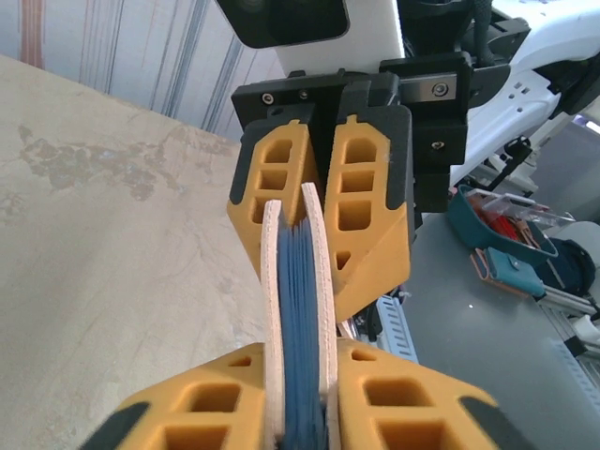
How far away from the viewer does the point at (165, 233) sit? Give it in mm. 421
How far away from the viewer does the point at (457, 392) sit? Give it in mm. 64
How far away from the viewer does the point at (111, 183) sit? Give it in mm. 440
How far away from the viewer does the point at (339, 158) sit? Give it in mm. 123
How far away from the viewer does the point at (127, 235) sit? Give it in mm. 394
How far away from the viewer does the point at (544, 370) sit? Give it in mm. 570
